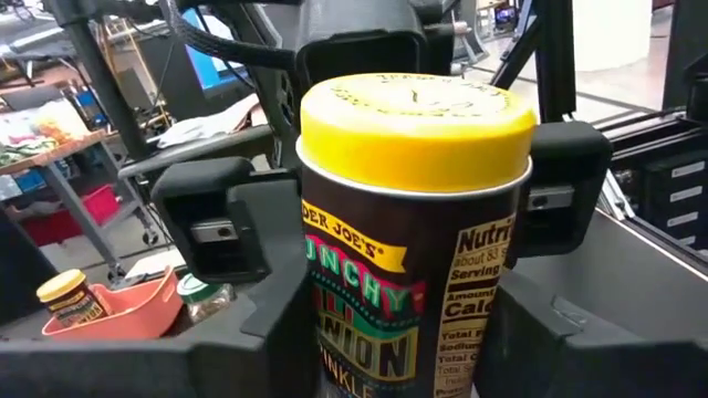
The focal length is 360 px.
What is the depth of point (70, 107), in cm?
252.0
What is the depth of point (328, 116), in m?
0.065
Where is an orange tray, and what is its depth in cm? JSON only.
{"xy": [146, 304], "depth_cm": 44.8}
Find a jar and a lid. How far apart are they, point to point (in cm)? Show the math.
Jar: at (77, 305), depth ~ 45.0 cm
Lid: at (422, 133), depth ~ 5.9 cm
Difference across the image ~ 39.2 cm
Depth difference = 45.0 - 5.9 = 39.1 cm
Straight-line distance = sqrt(difference across the image**2 + depth difference**2) = sqrt(39.2**2 + 39.1**2) = 55.4 cm
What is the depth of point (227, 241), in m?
0.169
